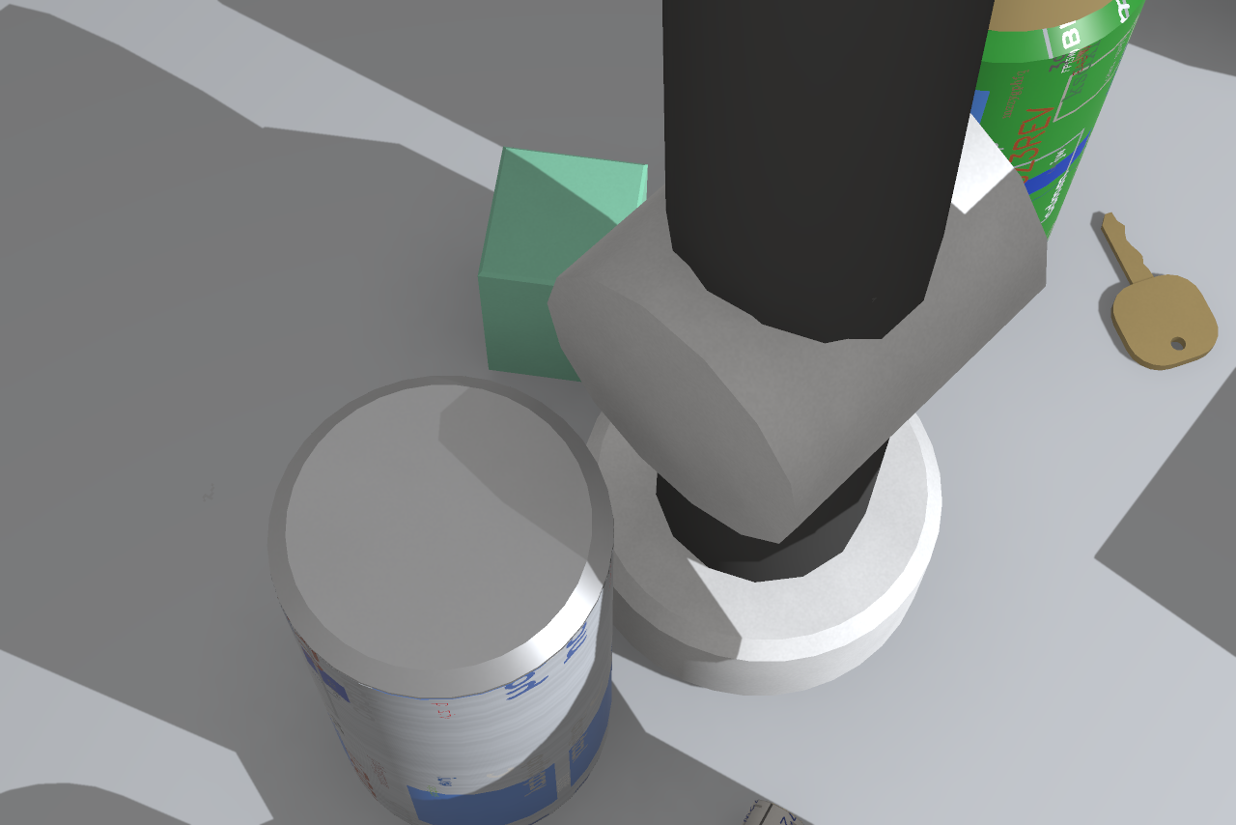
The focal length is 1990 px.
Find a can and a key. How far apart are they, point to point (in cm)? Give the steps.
Can: pixel (452, 597), depth ~ 36.9 cm
Key: pixel (1157, 310), depth ~ 53.1 cm
Gap in the image plane ~ 18.5 cm
Depth gap = 53.1 - 36.9 = 16.2 cm
Total distance = sqrt(gap in the image plane**2 + depth gap**2) = sqrt(18.5**2 + 16.2**2) = 24.6 cm
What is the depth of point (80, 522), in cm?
50.6
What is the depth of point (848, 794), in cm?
47.8
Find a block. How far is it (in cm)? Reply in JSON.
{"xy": [542, 244], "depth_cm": 48.0}
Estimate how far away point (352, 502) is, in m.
0.377
